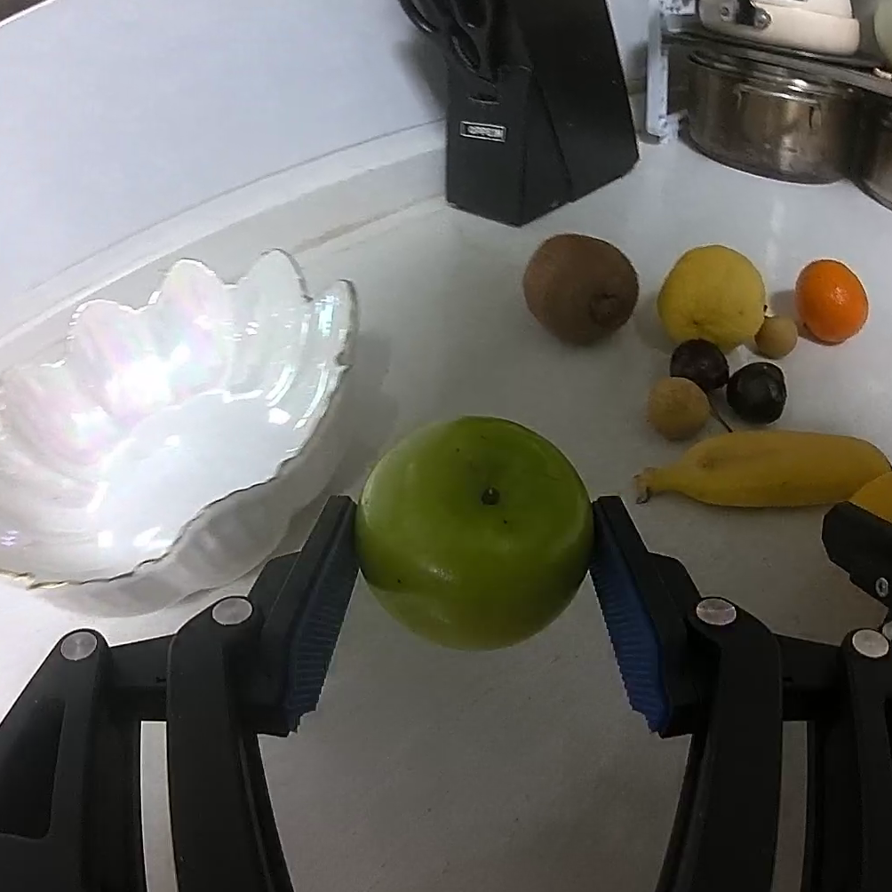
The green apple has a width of 4.6 cm.
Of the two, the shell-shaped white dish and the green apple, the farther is the shell-shaped white dish.
